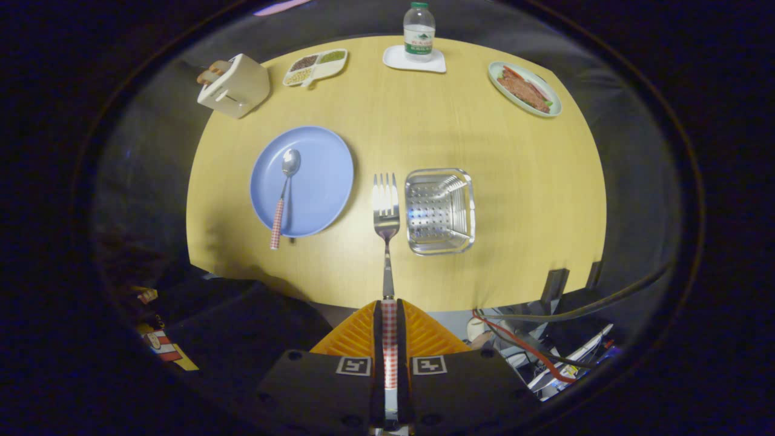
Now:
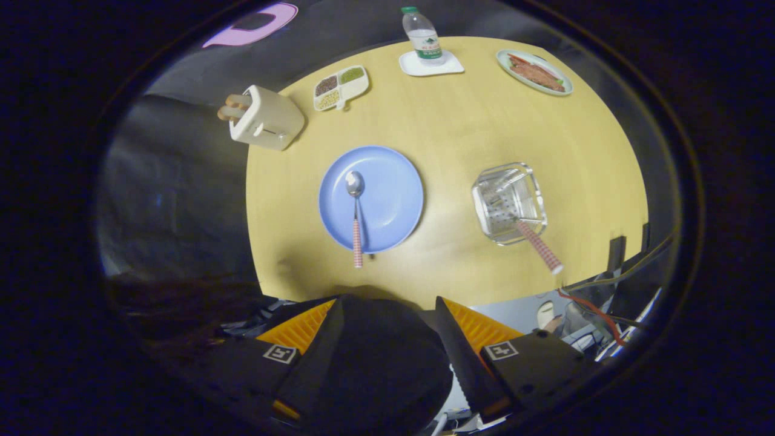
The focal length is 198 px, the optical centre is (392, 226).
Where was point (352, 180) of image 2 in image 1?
[289, 158]
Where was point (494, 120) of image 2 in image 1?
[454, 124]
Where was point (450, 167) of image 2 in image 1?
[389, 162]
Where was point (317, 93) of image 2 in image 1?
[292, 69]
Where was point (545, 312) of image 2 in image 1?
[472, 323]
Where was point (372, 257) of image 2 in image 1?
[292, 240]
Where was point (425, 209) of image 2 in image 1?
[352, 201]
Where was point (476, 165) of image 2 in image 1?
[418, 165]
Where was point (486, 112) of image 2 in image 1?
[449, 115]
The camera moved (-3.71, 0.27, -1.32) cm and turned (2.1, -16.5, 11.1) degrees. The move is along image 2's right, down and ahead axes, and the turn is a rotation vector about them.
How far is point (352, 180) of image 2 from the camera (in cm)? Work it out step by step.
Same point in image 1: (289, 158)
Lens distortion: too large to triangulate
Depth by eye ≈ 35.7 cm
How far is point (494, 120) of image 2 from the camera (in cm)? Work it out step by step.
Same point in image 1: (454, 124)
Lens distortion: too large to triangulate
Depth by eye ≈ 28.0 cm
